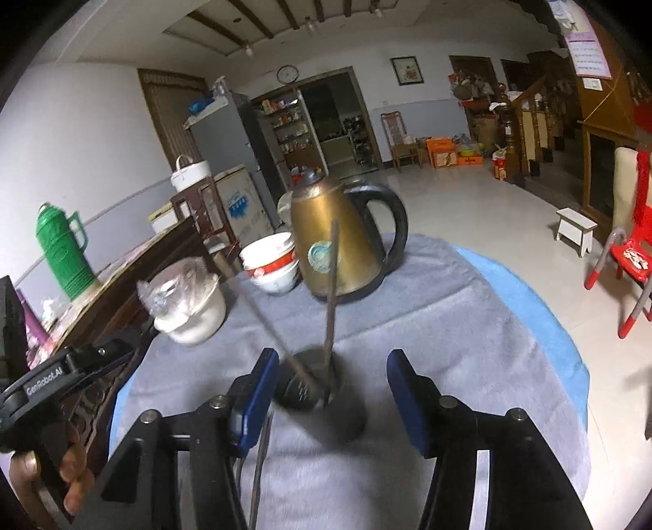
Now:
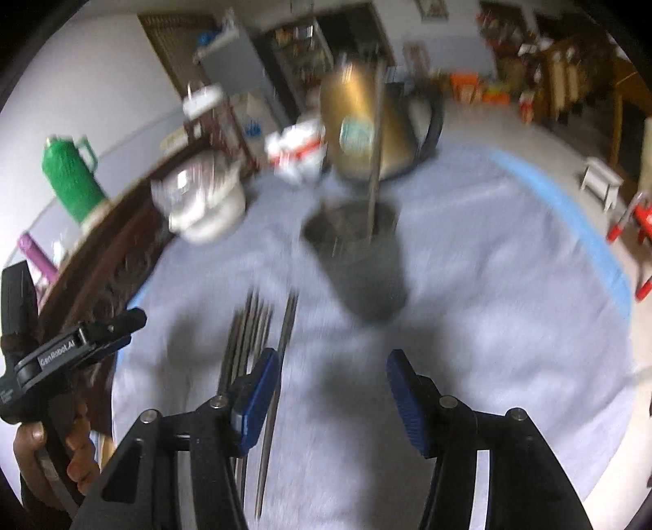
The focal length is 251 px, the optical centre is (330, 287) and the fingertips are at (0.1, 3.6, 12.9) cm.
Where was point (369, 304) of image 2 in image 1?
[334, 436]
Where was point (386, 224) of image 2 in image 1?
[345, 368]
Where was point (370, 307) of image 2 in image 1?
[335, 437]
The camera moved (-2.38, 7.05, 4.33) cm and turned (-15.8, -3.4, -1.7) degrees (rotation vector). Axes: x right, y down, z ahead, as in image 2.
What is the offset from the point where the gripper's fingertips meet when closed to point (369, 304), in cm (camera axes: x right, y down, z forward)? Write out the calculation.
Same point in image 1: (334, 436)
Lens distortion: too large to triangulate
Depth by eye ≈ 21.6 cm
Right of the camera = (x - centre x) · depth / focal length = (369 - 330) · 21.6 / 251 = 3.4 cm
Down from the camera = (y - centre y) · depth / focal length = (304 - 287) · 21.6 / 251 = 1.5 cm
From the fingertips = (right, down, depth) - fingertips = (3.4, 1.5, 21.6) - (0.1, 3.6, 12.9) = (3.3, -2.1, 8.7) cm
Between the fingers? no
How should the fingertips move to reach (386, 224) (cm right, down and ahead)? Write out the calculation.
Same point in image 1: (345, 368)
Lens distortion: too large to triangulate
Depth by eye ≈ 20.8 cm
Right of the camera ≈ 4.8 cm
Down from the camera ≈ -5.5 cm
From the fingertips = (right, down, depth) - fingertips = (4.8, -5.5, 20.8) - (0.1, 3.6, 12.9) = (4.7, -9.1, 7.9) cm
Between the fingers? no
